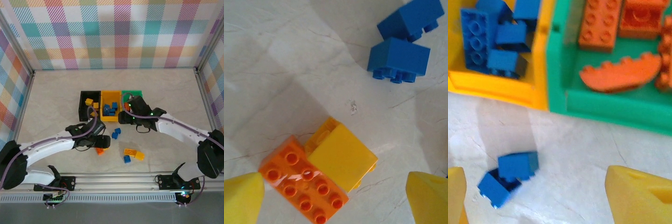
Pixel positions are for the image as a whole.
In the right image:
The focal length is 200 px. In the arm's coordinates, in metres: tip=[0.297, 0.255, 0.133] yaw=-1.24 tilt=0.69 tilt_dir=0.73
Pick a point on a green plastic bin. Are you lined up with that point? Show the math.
Green plastic bin: at (617, 105)
Spot straight below the gripper: (570, 153)
Error right in the image: about 0.043 m
Error up in the image: about 0.040 m
Image right, in the arm's axes = (cos(yaw), sin(yaw)) = (cos(-1.24), sin(-1.24)) = (0.325, -0.946)
Image up, in the arm's axes = (-sin(yaw), cos(yaw)) = (0.946, 0.325)
Move = error right * image right + error up * image up = 0.043 * (0.325, -0.946) + 0.040 * (0.946, 0.325) = (0.052, -0.028) m
Goal = tip + move = (0.297, 0.255) + (0.052, -0.028) = (0.349, 0.227) m
Distance to move = sqrt(0.052^2 + (-0.028)^2) = 0.059 m
Lined up (within 0.02 m)? 0.059 >= 0.02, so no
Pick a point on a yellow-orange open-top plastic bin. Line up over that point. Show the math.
Yellow-orange open-top plastic bin: at (492, 86)
Spot straight below the gripper: (570, 153)
Error right in the image: about -0.065 m
Error up in the image: about 0.064 m
Image right, in the arm's axes = (cos(yaw), sin(yaw)) = (cos(-1.24), sin(-1.24)) = (0.325, -0.946)
Image up, in the arm's axes = (-sin(yaw), cos(yaw)) = (0.946, 0.325)
Move = error right * image right + error up * image up = -0.065 * (0.325, -0.946) + 0.064 * (0.946, 0.325) = (0.039, 0.082) m
Goal = tip + move = (0.297, 0.255) + (0.039, 0.082) = (0.336, 0.337) m
Distance to move = sqrt(0.039^2 + 0.082^2) = 0.091 m
Lined up before moving (within 0.02 m)? 0.091 >= 0.02, so no
